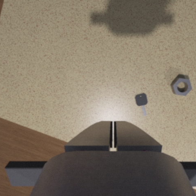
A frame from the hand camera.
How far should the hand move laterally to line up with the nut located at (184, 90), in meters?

right: 0.167 m

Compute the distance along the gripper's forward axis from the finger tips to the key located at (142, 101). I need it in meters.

0.240 m

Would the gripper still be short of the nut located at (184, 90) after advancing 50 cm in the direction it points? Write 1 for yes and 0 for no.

0

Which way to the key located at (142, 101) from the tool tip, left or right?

right

